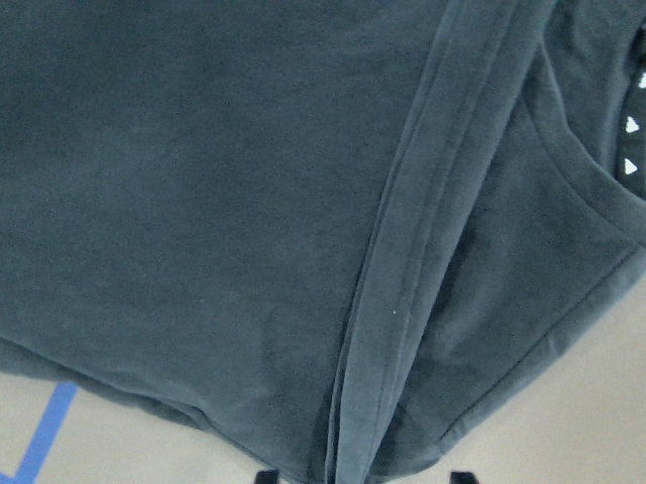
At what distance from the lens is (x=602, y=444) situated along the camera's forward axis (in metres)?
0.214

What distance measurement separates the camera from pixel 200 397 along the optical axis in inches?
8.17

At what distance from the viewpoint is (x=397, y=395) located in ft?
0.681

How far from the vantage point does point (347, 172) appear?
0.212 m

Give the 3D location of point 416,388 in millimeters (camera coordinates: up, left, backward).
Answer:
(-67, -42, -211)

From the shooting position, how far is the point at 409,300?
205 mm

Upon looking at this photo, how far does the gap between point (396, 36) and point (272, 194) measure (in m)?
0.089

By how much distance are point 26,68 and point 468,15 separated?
7.67 inches

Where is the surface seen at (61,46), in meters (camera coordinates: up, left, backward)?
(0.086, 0.117, -0.206)

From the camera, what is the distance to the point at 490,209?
207 millimetres

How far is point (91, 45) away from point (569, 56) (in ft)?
0.695

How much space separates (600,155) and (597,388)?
10.5 cm

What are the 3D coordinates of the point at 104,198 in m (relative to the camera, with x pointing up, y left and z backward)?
(0.019, 0.099, -0.209)

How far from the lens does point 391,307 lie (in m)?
0.205

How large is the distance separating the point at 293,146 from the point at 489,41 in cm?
9.5

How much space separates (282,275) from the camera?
0.212 m

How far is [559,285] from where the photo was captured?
205 millimetres

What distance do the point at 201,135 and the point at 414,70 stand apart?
0.100 meters
